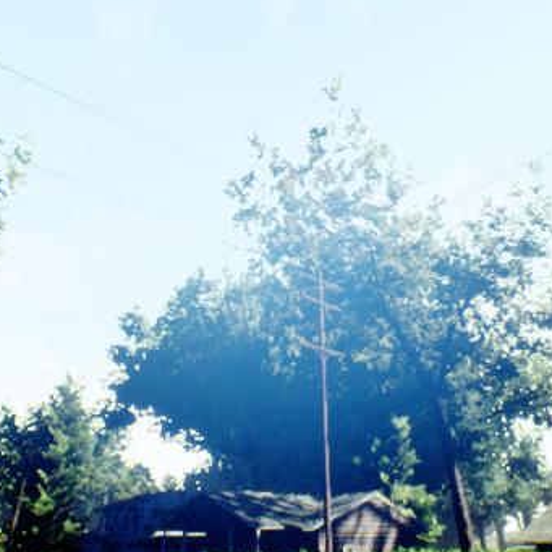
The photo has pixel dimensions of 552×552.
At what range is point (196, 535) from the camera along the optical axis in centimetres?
4355

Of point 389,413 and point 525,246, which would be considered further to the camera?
point 389,413

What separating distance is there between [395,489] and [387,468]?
2054 mm

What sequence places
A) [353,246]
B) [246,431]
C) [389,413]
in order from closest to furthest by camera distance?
[353,246], [389,413], [246,431]

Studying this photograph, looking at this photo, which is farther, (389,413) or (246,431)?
(246,431)

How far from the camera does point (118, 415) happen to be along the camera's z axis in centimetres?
7032

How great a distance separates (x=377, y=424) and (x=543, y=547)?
32395 mm

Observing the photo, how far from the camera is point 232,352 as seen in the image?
64.6 metres

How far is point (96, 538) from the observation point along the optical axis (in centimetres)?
6647

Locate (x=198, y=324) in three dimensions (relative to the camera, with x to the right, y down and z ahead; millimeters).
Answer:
(-9701, 6014, 67725)

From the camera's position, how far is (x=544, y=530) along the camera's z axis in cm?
2689

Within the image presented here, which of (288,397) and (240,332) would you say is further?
(240,332)

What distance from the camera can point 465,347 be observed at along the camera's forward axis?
3011 centimetres

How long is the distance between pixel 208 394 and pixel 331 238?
103 ft

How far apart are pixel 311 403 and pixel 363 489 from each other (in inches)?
393

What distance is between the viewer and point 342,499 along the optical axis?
38.2 metres

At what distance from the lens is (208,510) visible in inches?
1389

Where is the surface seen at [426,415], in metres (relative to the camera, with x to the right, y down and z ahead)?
(17.96, 16.26, 62.48)

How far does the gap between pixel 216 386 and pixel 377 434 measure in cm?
1898

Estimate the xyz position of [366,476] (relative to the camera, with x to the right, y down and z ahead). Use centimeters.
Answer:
(988, 2123, 5756)

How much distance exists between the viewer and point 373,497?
38384 mm

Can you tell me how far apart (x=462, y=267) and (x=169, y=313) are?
49.9 metres

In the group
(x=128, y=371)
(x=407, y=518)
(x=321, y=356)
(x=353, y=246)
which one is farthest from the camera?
(x=128, y=371)
